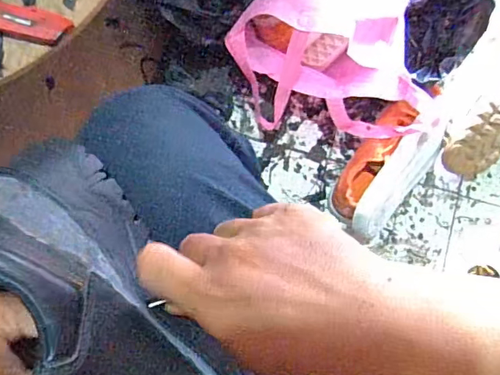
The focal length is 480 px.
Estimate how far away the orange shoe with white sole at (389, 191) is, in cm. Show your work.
Endpoints: (438, 116), (357, 238)
Physical size ≈ 25.2 cm
Size in the image = √((438 − 357)² + (238 − 116)²) = 146 px
Depth = focal length × physical size / size in the image = 480 × 25.2 / 146 = 82.8 cm
